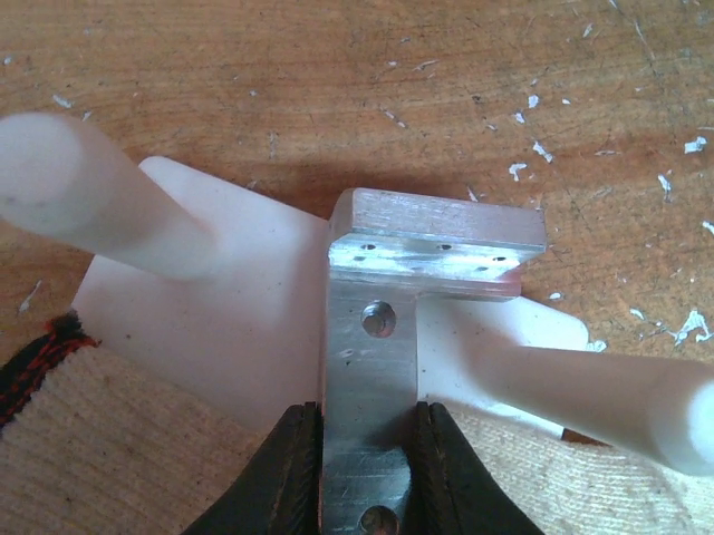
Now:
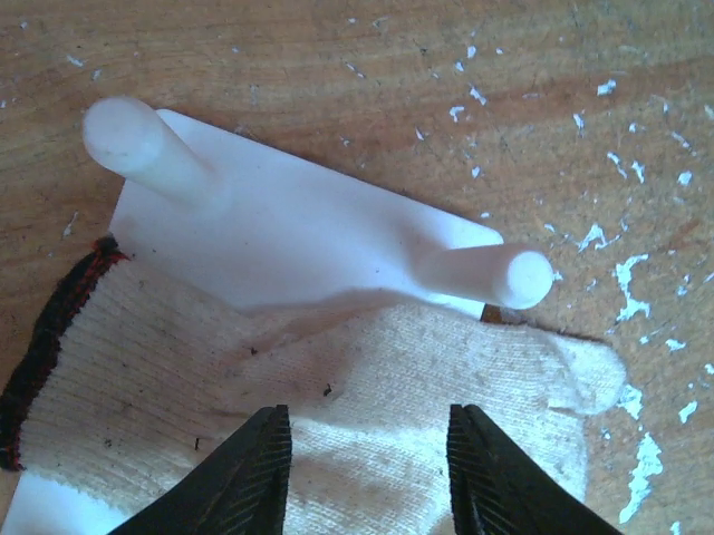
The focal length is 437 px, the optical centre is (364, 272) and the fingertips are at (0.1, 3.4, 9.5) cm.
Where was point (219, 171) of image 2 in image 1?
[218, 234]
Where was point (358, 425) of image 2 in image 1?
out of view
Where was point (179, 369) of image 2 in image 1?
[146, 506]
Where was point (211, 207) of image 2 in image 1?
[206, 280]
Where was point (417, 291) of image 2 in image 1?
[477, 399]
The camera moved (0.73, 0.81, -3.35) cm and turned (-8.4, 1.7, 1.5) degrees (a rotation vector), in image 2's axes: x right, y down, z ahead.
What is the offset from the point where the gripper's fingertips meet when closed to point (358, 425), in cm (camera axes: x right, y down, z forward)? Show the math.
In image 1: out of view, so can't triangulate
Depth ≈ 12.9 cm
Right of the camera = (x - centre x) × depth / focal length = (358 - 364) × 12.9 / 437 = -0.2 cm
Down from the camera = (y - centre y) × depth / focal length = (425 - 272) × 12.9 / 437 = 4.5 cm
Offset = (right, down, depth) - fingertips = (-0.2, 4.5, 12.9) - (0.1, 3.4, 9.5) = (-0.3, 1.1, 3.4) cm
Would closing now pinch that exact spot? no
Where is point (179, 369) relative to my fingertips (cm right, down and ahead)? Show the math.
In image 1: (146, 506)
Lens distortion: small
Corrected for the turn = (146, 506) rotated by (8.4, -1.7, -1.5) degrees = (149, 437)
Disparity in y = 437 - 369 = 68 px
Pixels from centre = 437 - 272 = 165 px
Depth = (focal length × move down - pixels from centre × move ahead) / disparity = (437 × 0.81 - 165 × (-3.35)) / 68 = (353.97 - (-552.75)) / 68 = 906.72 / 68 = 13.3 cm
Right of the camera = (x - centre x) × depth / focal length = (179 - 364) × 13.3 / 437 = -5.6 cm
Down from the camera = (y - centre y) × depth / focal length = (369 - 272) × 13.3 / 437 = 3.0 cm
Offset = (right, down, depth) - fingertips = (-5.6, 3.0, 13.3) - (0.1, 3.4, 9.5) = (-5.7, -0.4, 3.8) cm
Would closing now pinch that exact spot? no
